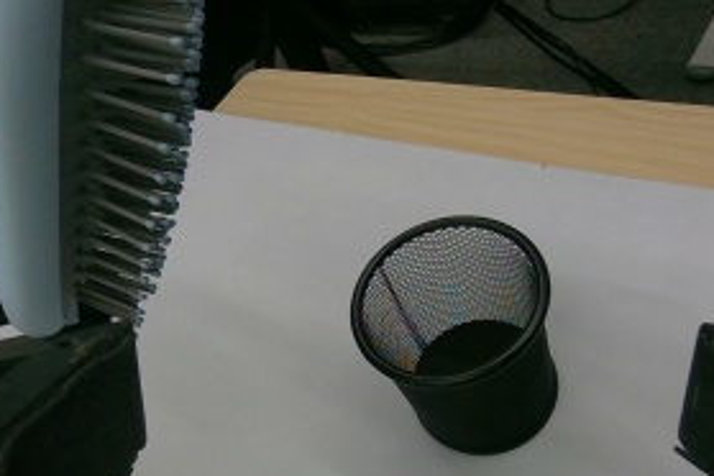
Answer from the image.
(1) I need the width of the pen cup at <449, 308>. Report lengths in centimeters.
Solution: 8.0
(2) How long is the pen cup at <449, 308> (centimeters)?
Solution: 12.4
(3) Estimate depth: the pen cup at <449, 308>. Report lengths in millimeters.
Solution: 327
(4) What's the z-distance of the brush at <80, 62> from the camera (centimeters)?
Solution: 10.6
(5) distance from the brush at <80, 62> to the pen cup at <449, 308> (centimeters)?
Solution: 25.0
